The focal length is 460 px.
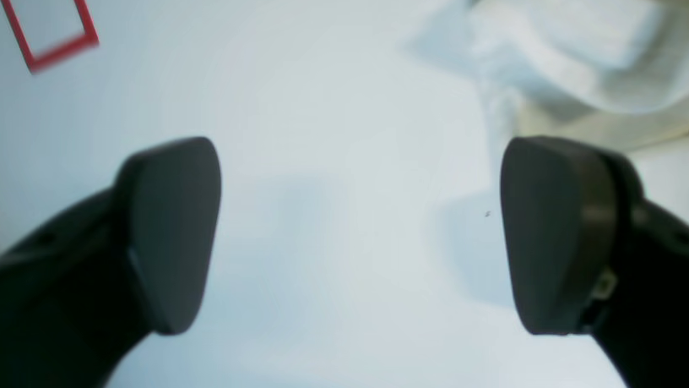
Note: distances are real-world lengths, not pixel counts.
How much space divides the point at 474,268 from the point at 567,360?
6.5 centimetres

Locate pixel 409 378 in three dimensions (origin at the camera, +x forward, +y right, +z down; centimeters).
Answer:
(27.9, 4.0, 11.3)

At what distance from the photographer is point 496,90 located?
210mm

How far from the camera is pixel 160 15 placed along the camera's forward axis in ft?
0.99

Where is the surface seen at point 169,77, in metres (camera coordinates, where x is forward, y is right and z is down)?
(0.310, -0.115, -0.077)

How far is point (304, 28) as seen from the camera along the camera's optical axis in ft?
0.83

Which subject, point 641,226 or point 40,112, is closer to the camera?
point 641,226

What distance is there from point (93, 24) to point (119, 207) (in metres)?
0.32

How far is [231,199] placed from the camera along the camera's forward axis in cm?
31.0

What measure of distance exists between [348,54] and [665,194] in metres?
0.16

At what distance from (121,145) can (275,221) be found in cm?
14.0

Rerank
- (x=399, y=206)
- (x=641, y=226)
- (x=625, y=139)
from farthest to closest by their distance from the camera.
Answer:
1. (x=399, y=206)
2. (x=625, y=139)
3. (x=641, y=226)

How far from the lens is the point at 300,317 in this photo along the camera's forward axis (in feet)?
1.02

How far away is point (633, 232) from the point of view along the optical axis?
6.7cm

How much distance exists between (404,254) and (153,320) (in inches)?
7.34

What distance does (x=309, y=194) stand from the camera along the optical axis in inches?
10.99

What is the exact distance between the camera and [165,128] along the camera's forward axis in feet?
1.06

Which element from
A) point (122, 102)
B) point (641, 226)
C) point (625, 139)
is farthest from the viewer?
point (122, 102)

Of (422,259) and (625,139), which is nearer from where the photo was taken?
(625,139)

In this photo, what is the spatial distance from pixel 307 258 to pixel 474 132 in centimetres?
13.3

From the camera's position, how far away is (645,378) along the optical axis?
0.07 m

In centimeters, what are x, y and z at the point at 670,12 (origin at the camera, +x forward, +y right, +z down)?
(17.0, 12.7, -7.1)

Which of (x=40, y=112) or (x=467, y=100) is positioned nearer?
(x=467, y=100)
